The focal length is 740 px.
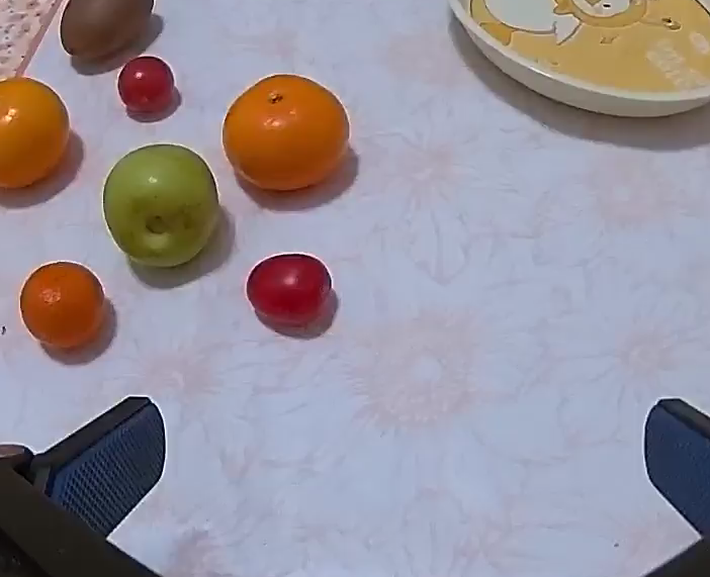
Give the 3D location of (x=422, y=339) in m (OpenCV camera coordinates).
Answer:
(0.028, 0.021, 0.317)

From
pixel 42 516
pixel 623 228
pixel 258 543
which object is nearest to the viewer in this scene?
pixel 42 516

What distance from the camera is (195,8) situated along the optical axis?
1.464 feet

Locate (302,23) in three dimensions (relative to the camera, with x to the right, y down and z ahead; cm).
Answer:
(-3.2, -15.9, 43.5)

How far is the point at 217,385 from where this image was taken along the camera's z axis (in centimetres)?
30.7

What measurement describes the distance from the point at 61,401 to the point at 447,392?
162 millimetres

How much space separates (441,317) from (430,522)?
0.298 ft

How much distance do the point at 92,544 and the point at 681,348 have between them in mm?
292

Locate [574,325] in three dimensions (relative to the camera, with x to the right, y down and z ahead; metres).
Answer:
(0.095, 0.017, 0.317)

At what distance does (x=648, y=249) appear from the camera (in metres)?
0.338

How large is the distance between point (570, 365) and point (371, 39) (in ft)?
0.749

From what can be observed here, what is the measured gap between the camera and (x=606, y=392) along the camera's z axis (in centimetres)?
29.9

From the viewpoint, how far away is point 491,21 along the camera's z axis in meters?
0.423

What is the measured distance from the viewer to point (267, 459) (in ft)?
0.946

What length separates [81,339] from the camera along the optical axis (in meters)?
0.306

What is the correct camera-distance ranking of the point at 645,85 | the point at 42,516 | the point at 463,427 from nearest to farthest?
the point at 42,516 < the point at 463,427 < the point at 645,85

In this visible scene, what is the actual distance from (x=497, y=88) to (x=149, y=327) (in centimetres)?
22.5

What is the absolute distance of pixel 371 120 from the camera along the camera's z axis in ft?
1.274

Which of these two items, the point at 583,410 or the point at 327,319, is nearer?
the point at 583,410

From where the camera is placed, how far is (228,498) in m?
0.279

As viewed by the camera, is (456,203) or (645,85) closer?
(456,203)

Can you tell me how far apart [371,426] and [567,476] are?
0.260 ft

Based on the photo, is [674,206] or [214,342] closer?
[214,342]
